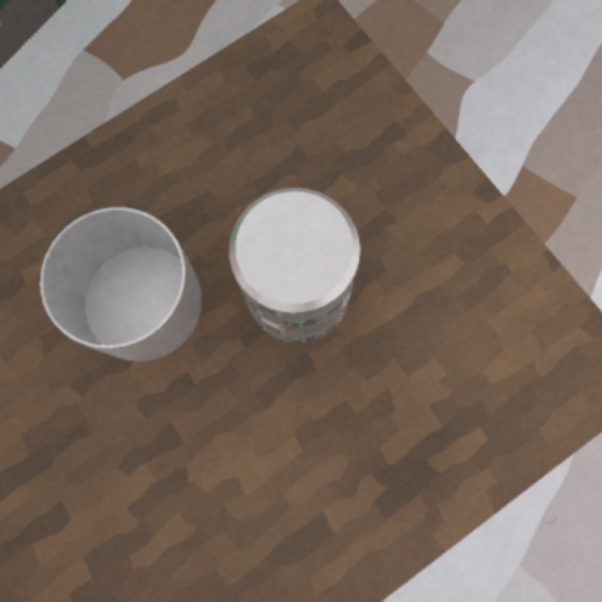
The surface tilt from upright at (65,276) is 1°.
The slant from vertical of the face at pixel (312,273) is 90°.
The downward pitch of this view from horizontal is 77°.
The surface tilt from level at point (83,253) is 89°.
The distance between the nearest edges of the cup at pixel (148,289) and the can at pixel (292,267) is 3 centimeters.
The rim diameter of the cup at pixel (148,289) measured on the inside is 9 centimeters.
